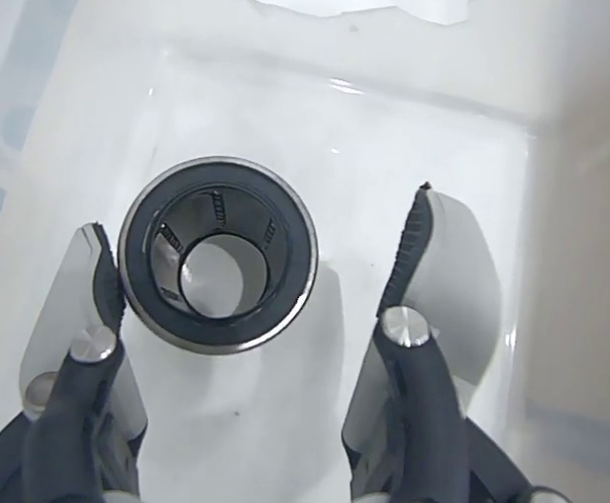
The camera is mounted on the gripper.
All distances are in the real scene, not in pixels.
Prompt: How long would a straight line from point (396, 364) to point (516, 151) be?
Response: 16.2 centimetres.

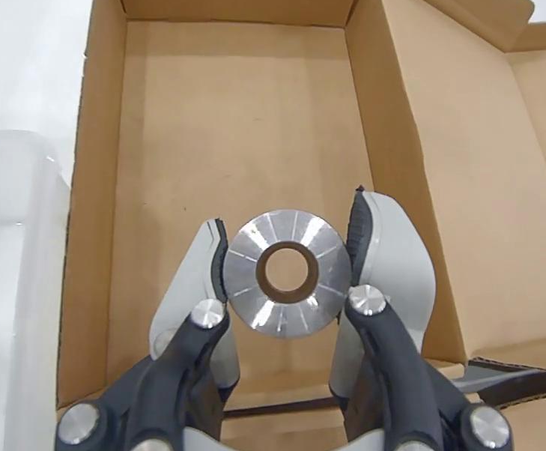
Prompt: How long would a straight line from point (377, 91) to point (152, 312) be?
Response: 24.0 centimetres.

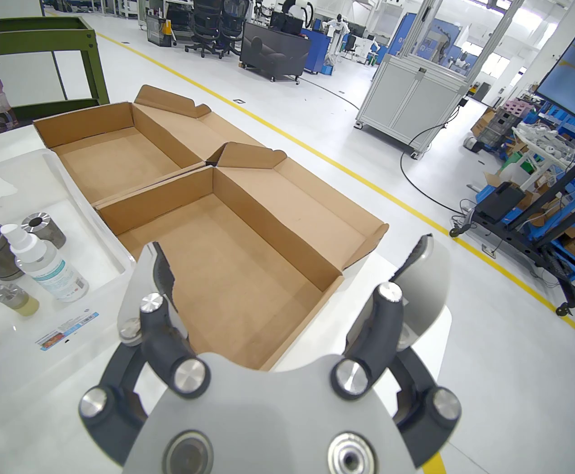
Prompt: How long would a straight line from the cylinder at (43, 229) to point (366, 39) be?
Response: 870.8 centimetres.

